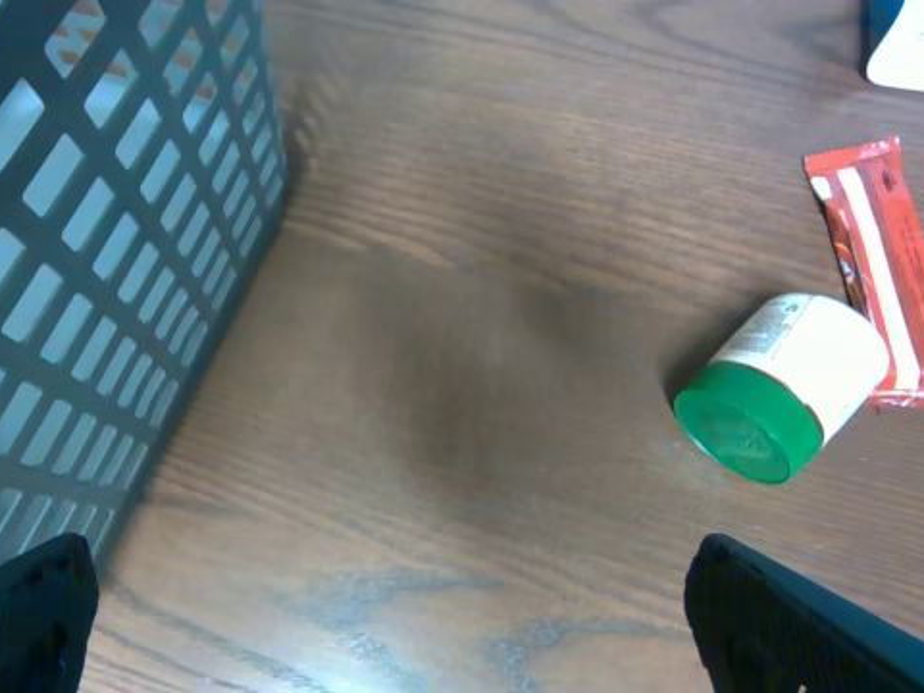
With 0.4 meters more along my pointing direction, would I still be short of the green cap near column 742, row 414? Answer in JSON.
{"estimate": false}
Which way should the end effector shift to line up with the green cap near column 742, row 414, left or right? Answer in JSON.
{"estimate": "right"}
